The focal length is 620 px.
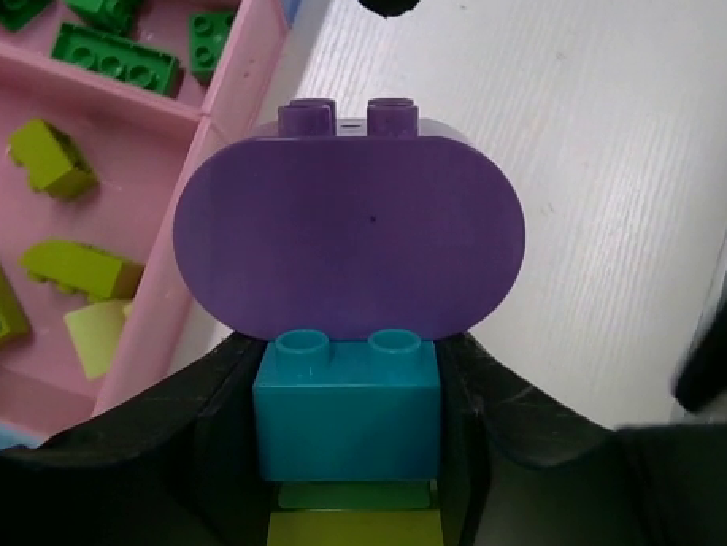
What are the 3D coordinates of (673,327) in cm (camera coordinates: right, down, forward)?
(16.5, 2.9, 32.5)

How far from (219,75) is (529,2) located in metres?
0.183

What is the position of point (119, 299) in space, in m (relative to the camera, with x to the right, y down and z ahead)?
(-0.119, 0.013, 0.306)

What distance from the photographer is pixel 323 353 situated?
10.9 centimetres

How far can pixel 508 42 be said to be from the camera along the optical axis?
335 mm

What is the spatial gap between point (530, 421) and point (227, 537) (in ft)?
0.155

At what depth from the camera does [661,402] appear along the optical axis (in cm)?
32.3

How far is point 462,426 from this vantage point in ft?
0.265

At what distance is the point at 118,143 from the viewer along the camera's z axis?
0.331m

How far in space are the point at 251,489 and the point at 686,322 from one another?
290mm

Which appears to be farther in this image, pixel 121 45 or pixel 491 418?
pixel 121 45

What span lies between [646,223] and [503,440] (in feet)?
0.970

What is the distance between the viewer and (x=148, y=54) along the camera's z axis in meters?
0.325

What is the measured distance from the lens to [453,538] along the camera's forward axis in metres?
0.094

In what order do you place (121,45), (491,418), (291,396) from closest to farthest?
(491,418) < (291,396) < (121,45)

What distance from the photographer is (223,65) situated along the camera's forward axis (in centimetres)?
26.1

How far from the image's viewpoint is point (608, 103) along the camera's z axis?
333 mm

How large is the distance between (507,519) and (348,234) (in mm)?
65

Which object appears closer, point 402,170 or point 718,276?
point 402,170

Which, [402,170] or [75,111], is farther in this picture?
[75,111]

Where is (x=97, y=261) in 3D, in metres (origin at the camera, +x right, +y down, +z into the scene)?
(-0.126, -0.006, 0.296)

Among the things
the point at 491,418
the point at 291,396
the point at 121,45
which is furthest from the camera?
the point at 121,45

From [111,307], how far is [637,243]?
26.8 centimetres
